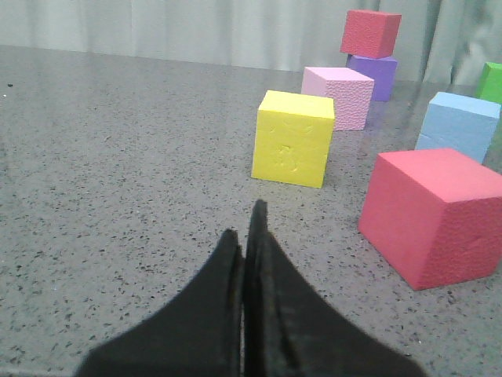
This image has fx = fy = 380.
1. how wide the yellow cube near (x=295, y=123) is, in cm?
It's about 5.9 cm across.
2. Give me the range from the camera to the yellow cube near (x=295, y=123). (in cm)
Depth: 30.1 cm.
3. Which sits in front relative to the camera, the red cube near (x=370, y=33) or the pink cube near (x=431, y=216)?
Closer: the pink cube
